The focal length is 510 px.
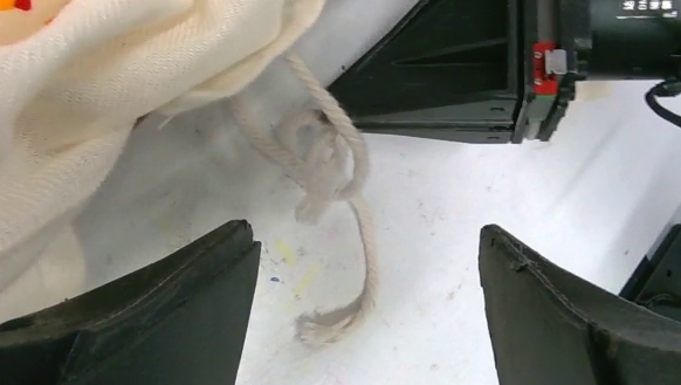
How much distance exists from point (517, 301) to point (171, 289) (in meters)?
0.068

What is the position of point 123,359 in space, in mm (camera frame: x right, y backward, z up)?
(-32, -78, -25)

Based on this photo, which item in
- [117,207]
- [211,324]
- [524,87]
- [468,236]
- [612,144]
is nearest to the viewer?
[211,324]

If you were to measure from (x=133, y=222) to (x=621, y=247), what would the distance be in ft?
1.141

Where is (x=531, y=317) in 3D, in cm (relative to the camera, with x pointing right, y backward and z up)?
(3.6, -9.2, -2.3)

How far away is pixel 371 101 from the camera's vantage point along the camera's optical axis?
0.203 meters

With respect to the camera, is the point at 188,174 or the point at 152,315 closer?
the point at 152,315

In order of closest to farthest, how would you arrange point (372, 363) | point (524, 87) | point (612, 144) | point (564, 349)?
point (564, 349) < point (524, 87) < point (372, 363) < point (612, 144)

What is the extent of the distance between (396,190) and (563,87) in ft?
0.452

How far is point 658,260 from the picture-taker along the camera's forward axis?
395 millimetres

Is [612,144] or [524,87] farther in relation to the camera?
[612,144]

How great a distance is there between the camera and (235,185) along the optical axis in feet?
0.851

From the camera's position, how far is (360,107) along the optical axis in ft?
0.671

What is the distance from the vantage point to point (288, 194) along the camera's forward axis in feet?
0.889

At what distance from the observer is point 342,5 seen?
0.918ft

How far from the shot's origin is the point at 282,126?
267mm

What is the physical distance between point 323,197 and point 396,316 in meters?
0.086

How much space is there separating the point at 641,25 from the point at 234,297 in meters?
0.169

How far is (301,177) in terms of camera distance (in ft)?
0.891

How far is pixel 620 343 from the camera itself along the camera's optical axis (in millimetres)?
61

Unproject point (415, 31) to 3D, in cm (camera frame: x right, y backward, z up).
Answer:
(3.1, -20.3, 6.6)

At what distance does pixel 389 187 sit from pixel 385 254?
0.039m
